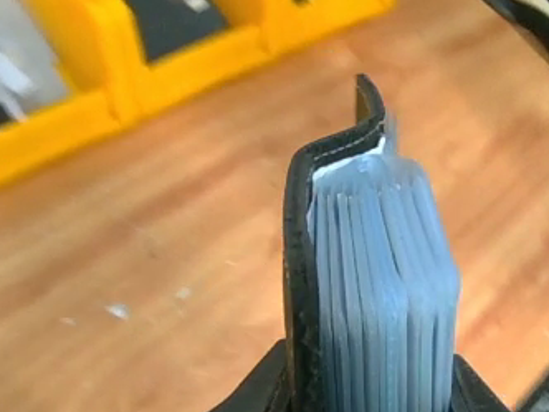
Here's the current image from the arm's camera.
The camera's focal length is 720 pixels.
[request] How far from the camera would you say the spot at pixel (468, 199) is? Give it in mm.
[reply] roughly 570 millimetres
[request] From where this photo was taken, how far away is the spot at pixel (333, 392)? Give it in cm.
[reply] roughly 9.6 centimetres
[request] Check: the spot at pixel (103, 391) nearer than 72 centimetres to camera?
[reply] yep
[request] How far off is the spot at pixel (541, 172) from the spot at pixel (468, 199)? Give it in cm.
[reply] roughly 9.0 centimetres
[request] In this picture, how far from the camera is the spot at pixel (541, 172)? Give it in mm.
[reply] roughly 610 millimetres
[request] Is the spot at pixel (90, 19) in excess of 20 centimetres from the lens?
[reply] yep
